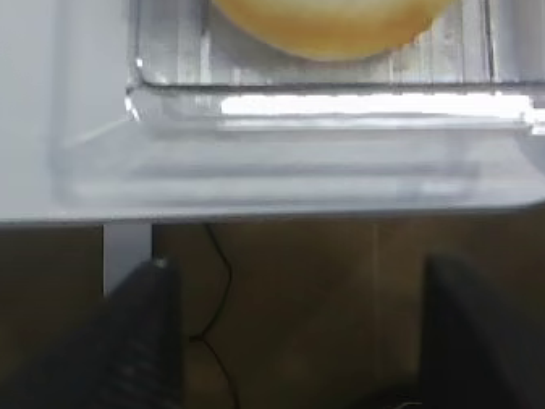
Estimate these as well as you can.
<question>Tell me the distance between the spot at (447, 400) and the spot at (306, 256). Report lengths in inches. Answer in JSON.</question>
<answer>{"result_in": 37}</answer>
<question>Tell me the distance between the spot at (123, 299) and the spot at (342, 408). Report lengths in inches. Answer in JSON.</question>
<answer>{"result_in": 37}</answer>
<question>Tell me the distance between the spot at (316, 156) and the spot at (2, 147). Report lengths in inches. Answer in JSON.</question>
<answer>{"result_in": 4}</answer>
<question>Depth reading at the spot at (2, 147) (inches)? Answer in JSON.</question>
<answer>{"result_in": 11}</answer>
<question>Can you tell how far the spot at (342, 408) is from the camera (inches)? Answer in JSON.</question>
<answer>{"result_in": 40}</answer>
